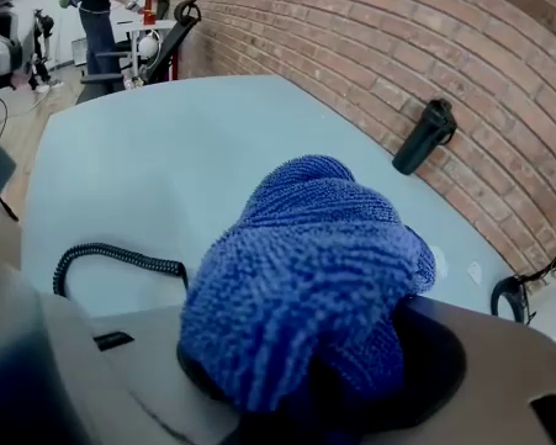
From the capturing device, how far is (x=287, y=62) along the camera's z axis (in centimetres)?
57.5

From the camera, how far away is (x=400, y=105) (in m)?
0.362

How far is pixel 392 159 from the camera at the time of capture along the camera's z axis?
435 mm

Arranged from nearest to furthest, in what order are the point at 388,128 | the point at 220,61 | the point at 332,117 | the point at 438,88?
the point at 438,88
the point at 388,128
the point at 332,117
the point at 220,61

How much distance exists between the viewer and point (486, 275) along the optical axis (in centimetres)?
26.5

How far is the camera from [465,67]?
18.7 cm

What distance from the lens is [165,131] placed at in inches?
13.00

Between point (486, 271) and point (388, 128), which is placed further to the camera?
point (388, 128)

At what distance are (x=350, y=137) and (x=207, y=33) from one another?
4.591 feet

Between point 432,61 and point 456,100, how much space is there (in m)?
0.118

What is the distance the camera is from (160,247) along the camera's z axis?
0.222 meters

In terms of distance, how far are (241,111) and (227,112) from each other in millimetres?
35

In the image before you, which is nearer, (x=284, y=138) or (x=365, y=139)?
(x=284, y=138)

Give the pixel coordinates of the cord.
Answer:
(118, 253)

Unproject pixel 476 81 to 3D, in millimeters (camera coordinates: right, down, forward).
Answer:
(425, -302, 185)

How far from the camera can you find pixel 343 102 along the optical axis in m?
0.493

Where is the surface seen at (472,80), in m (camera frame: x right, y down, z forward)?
(0.419, -0.307, 0.190)

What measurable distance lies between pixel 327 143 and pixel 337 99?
9.58 inches

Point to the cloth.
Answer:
(298, 273)
